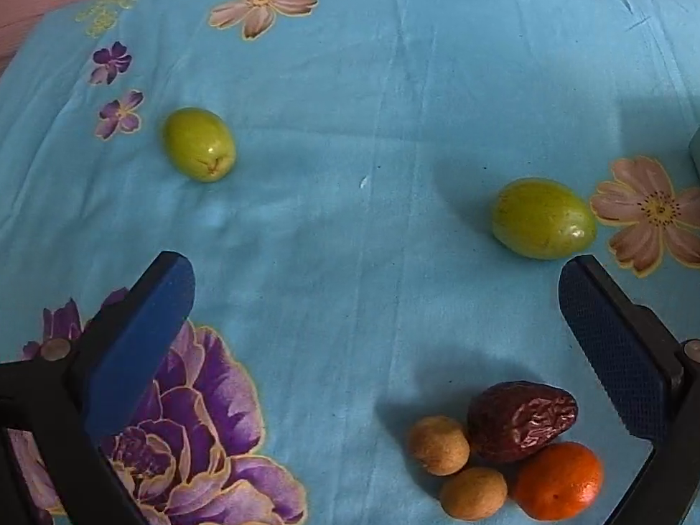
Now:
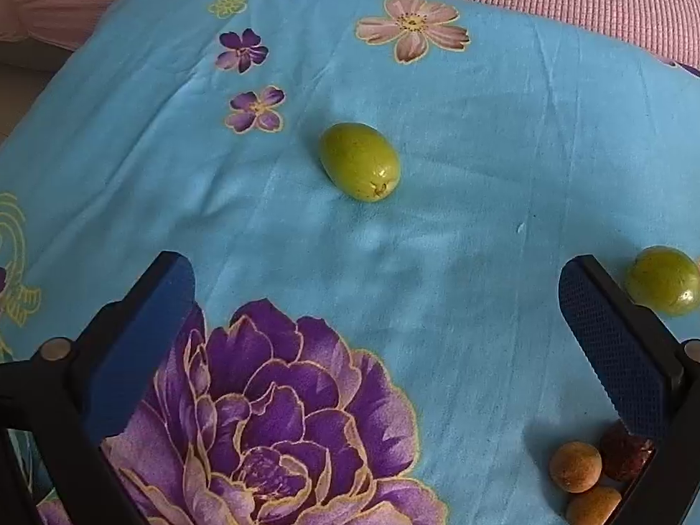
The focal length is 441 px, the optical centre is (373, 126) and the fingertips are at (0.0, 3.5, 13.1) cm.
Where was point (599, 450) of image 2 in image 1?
[463, 426]
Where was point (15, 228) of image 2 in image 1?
out of view
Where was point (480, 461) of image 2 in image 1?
[330, 437]
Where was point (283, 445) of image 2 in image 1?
[147, 424]
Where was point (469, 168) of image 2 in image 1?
[308, 129]
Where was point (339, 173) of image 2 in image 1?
[176, 158]
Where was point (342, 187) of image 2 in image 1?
[184, 171]
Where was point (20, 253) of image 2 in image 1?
out of view
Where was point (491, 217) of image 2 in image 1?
[332, 176]
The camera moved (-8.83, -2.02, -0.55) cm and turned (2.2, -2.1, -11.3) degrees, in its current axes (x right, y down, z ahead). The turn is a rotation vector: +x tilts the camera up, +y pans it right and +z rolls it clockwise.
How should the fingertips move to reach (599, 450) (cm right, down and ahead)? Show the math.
Match in image 1: (463, 426)
Lens distortion: too large to triangulate
Depth ≈ 14.4 cm
Right of the camera ≈ 10.6 cm
Down from the camera ≈ 15.1 cm
From the fingertips = (right, down, depth) - fingertips = (10.6, 15.1, 14.4) - (0.0, 3.5, 13.1) = (10.6, 11.6, 1.3) cm
Between the fingers? no
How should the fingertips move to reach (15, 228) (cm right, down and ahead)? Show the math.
Match in image 1: out of view, so can't triangulate
Depth ≈ 21.4 cm
Right of the camera ≈ -23.6 cm
Down from the camera ≈ 6.7 cm
From the fingertips = (right, down, depth) - fingertips = (-23.6, 6.7, 21.4) - (0.0, 3.5, 13.1) = (-23.6, 3.2, 8.3) cm
Between the fingers? no
